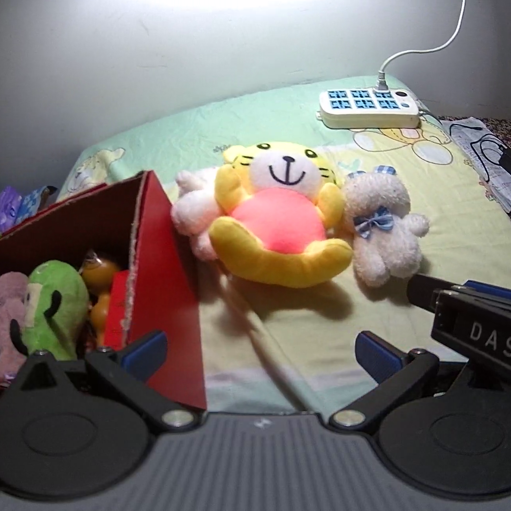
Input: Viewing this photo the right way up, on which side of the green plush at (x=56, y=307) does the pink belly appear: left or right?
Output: right
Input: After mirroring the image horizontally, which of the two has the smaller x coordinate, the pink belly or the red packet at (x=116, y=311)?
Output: the pink belly
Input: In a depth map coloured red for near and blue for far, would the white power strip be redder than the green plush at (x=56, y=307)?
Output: no
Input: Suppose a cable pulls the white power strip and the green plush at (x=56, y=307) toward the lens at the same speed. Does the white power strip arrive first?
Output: no
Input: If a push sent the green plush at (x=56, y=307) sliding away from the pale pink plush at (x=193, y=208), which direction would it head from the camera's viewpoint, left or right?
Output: left
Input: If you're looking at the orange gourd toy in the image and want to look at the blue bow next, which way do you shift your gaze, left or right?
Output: right
